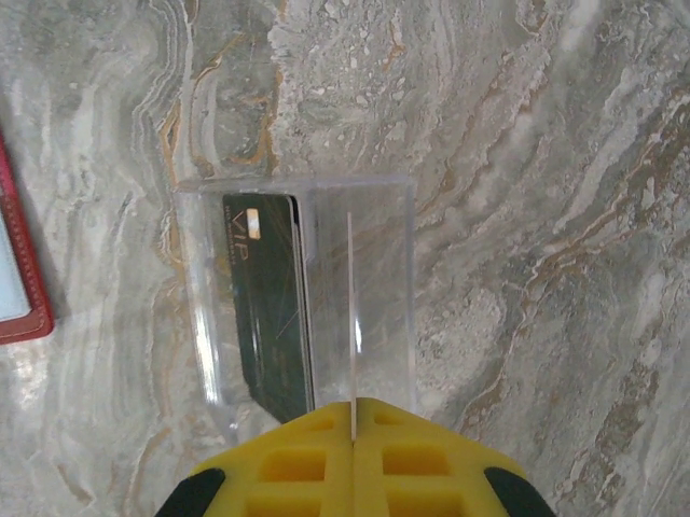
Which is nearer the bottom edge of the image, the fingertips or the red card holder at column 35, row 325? The fingertips
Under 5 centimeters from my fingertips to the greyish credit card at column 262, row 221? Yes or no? No
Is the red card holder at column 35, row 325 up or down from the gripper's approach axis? Down
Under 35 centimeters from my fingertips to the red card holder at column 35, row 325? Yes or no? Yes
